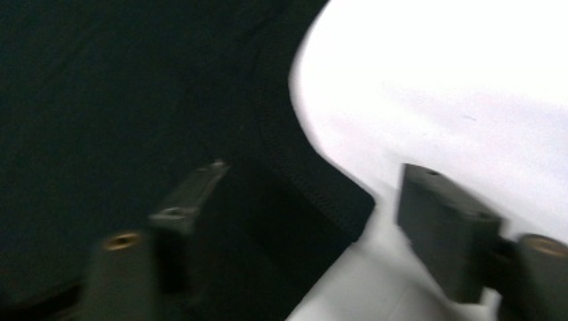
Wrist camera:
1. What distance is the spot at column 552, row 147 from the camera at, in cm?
10.4 centimeters
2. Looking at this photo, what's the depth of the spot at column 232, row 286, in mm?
109 millimeters
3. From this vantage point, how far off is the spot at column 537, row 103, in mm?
111 millimeters
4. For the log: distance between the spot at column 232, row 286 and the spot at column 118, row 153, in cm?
8.8 centimeters
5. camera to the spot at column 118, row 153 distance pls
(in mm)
144 millimeters
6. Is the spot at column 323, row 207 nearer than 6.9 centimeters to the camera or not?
no
